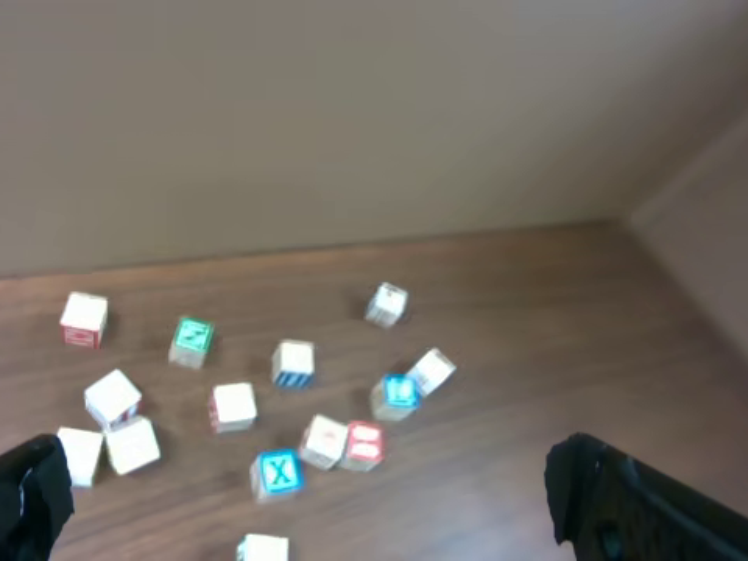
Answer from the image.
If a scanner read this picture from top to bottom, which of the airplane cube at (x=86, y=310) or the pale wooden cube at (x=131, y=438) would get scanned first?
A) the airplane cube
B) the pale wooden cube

A) the airplane cube

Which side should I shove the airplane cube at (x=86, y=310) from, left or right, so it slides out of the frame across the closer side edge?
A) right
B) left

A) right

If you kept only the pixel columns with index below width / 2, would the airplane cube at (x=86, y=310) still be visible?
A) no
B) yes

B) yes

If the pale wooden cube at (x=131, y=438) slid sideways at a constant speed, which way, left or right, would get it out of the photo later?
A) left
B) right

B) right

